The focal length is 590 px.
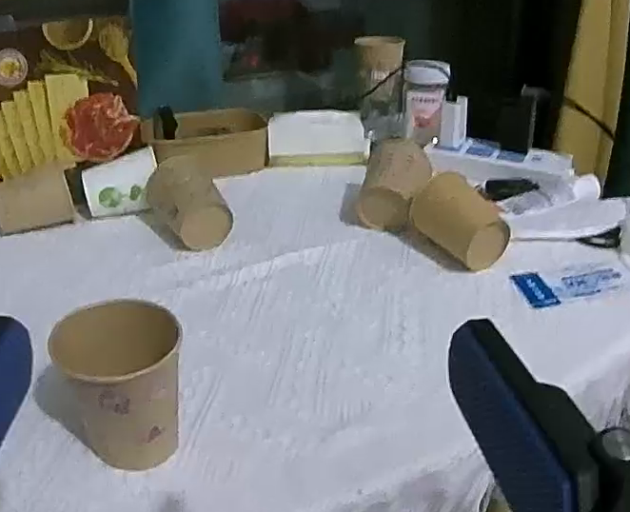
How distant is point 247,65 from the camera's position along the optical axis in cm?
123.0

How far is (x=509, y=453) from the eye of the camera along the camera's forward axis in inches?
3.72

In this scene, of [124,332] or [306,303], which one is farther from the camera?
[306,303]

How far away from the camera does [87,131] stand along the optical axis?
0.648m

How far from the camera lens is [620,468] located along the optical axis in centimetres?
7.7

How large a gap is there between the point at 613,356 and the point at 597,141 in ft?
2.780

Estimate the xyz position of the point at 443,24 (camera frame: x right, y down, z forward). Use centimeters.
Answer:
(32.8, -55.1, 133.2)

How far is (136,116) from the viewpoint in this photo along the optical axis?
66.7cm

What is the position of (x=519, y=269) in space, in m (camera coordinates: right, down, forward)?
(0.198, 0.018, 0.546)

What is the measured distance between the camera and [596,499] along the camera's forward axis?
0.075 metres

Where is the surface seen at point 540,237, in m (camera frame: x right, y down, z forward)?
(0.239, -0.013, 0.591)

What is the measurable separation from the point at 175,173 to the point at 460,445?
395 mm

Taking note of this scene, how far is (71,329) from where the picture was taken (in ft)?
1.069

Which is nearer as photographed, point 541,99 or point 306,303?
point 306,303

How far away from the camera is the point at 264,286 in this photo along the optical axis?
0.529 m

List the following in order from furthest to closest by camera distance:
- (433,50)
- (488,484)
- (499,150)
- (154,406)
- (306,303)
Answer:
(433,50) > (499,150) > (306,303) > (488,484) > (154,406)

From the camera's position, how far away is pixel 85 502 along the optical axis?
12.24 inches

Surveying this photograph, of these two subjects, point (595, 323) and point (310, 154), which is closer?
point (595, 323)

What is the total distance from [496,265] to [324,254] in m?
0.169

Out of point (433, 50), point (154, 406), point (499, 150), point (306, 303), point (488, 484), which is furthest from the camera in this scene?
point (433, 50)

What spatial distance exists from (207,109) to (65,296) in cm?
41.2

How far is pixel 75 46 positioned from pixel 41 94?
70mm

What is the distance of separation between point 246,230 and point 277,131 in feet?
0.662
